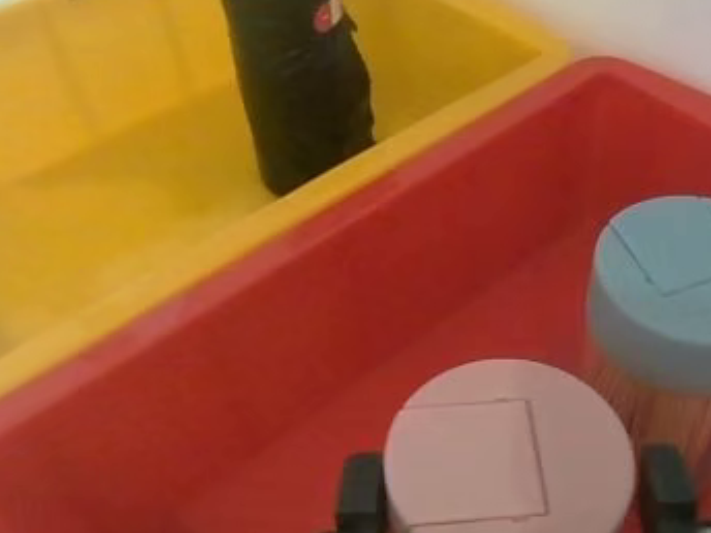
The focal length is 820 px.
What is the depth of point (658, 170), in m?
0.280
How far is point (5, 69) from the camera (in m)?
0.310
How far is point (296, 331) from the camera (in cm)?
23.3
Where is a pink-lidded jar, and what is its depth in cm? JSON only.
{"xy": [509, 461], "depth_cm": 15.9}
